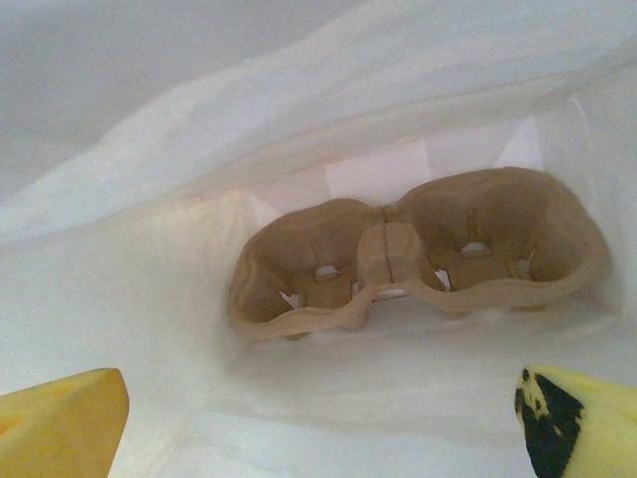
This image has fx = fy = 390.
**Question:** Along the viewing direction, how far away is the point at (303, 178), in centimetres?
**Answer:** 35.2 cm

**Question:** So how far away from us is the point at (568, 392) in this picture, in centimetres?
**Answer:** 7.5 cm

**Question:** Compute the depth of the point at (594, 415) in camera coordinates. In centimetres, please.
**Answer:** 6.8 cm

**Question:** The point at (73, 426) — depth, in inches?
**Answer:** 2.9 in

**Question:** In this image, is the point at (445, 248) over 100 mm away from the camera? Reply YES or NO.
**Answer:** YES

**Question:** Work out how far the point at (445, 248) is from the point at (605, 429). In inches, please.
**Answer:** 9.5 in

